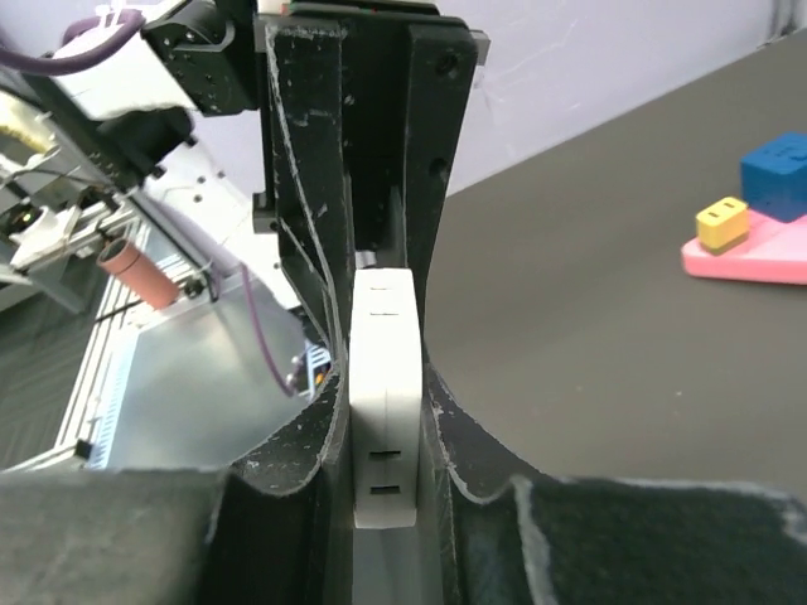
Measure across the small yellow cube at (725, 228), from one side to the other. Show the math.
Physical size: about 4.9 cm
Edge pixels: (712, 204), (735, 245)
Apparent size = sqrt((735 - 712)^2 + (245 - 204)^2) = 47 px
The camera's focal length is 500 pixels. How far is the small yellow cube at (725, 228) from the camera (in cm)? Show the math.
Distance = focal length * physical size / apparent size = 500 * 4.9 / 47 = 52.1 cm
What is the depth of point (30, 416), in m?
2.041
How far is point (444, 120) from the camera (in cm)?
16.3
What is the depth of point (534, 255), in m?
0.654
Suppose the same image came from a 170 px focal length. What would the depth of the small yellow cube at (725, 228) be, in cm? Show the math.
Distance = focal length * physical size / apparent size = 170 * 4.9 / 47 = 17.7 cm
